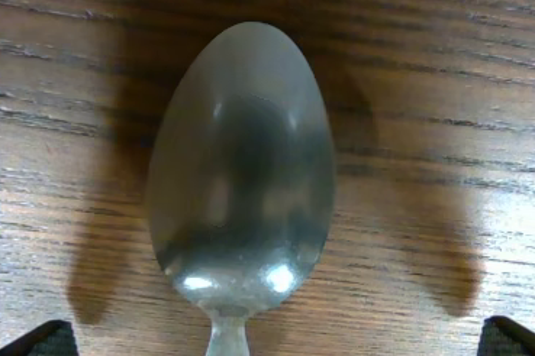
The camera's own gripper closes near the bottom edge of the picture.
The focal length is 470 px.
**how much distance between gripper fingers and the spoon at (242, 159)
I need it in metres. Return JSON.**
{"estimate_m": 0.045}

